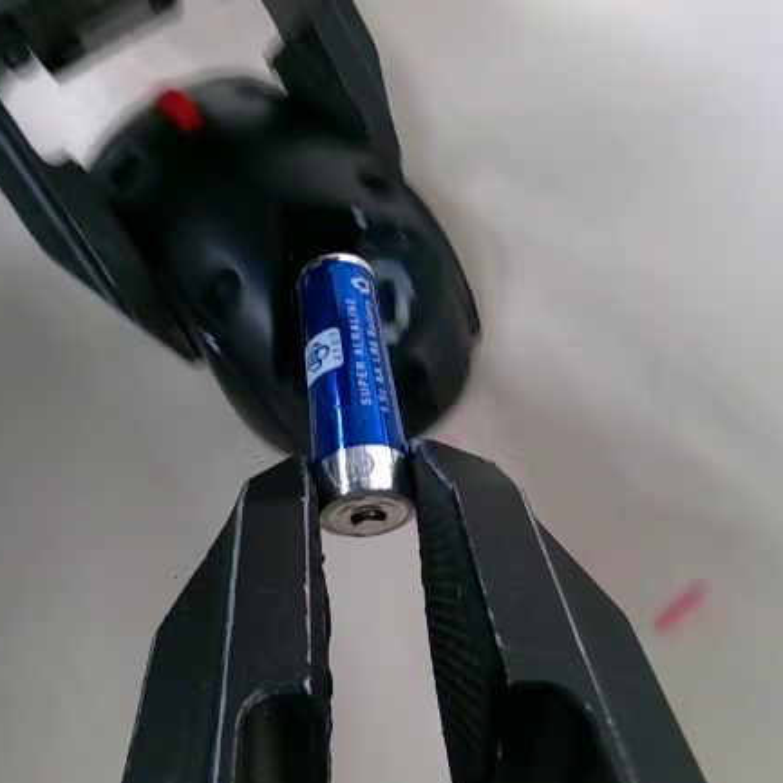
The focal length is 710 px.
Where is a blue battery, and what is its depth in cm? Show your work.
Position in the image: (348, 389)
Edges: (308, 398), (394, 391)
Size in the image = √((394 - 308)² + (398 - 391)²) = 86 px
Actual size ≈ 1.3 cm
Depth = focal length × actual size / size in the image = 710 × 1.3 / 86 = 10.7 cm
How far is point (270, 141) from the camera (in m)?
0.151
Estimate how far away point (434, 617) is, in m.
0.078
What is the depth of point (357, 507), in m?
0.099
